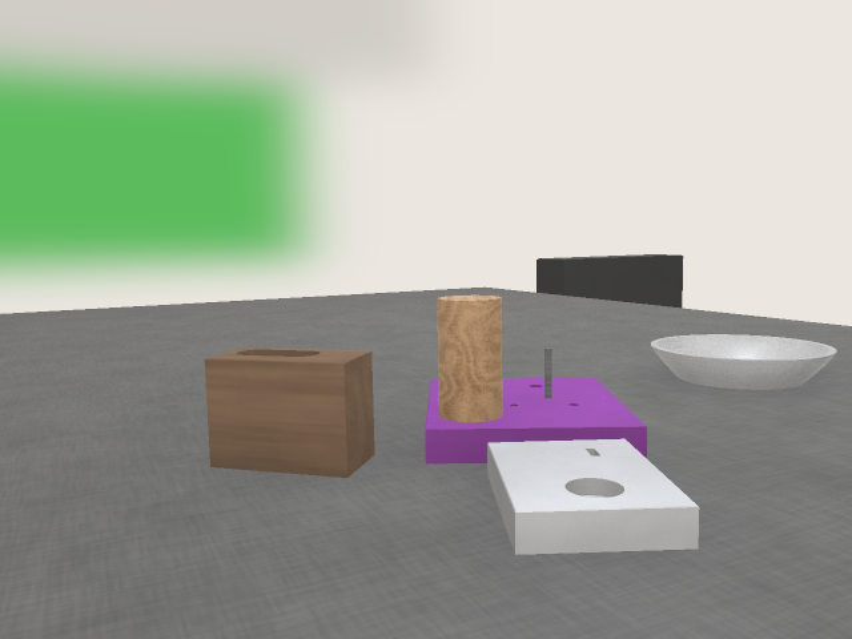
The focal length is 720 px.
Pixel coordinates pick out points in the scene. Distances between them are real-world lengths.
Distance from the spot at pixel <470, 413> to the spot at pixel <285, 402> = 0.103 m
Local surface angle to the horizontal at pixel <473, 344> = 90°
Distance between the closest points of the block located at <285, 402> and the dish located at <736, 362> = 0.285 m
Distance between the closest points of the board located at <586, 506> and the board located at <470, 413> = 0.016 m
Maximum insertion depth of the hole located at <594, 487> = 0.008 m
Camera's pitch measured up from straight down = 83°
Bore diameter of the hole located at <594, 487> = 0.025 m
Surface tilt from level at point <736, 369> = 53°
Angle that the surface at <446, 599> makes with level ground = 0°
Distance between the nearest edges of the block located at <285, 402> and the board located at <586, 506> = 0.070 m
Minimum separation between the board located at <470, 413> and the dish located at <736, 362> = 0.094 m
